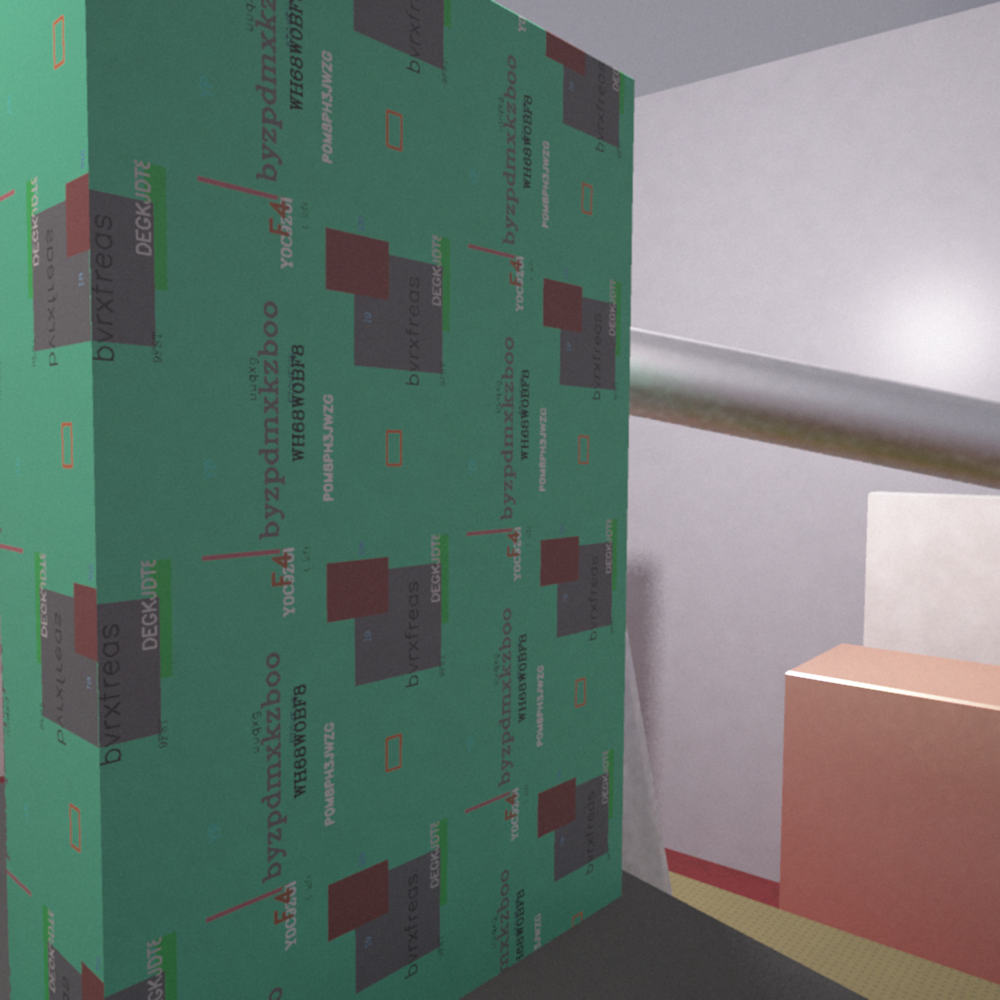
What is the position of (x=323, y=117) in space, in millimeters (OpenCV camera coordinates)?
(-43, -93, 212)

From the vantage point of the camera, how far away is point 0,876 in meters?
0.335

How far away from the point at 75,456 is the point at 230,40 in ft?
0.320

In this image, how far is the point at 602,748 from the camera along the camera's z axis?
309 millimetres

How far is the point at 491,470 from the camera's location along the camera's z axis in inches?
10.27

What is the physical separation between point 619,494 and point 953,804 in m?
1.149

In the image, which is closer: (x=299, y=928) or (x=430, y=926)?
(x=299, y=928)

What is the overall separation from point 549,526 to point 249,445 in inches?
4.39

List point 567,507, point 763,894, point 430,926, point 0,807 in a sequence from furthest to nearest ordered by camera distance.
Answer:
point 763,894 → point 0,807 → point 567,507 → point 430,926

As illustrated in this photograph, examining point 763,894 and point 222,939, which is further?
point 763,894

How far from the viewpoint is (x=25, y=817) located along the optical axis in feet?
0.689

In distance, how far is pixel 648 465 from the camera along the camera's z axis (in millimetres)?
2916

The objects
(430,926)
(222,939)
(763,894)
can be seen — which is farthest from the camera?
(763,894)

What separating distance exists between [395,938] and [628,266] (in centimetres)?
22.7

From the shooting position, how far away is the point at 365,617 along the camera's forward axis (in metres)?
0.228

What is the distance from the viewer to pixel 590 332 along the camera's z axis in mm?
293

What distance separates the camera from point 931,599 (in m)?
1.653

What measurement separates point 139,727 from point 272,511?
0.181 feet

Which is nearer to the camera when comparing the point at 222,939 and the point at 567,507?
the point at 222,939

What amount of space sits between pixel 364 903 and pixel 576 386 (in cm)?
16.7

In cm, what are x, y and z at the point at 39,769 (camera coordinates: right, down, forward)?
(-10.7, 6.3, 20.3)

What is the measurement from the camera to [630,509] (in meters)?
2.964

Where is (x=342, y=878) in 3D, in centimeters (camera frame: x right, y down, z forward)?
(-4.1, 9.8, 22.7)
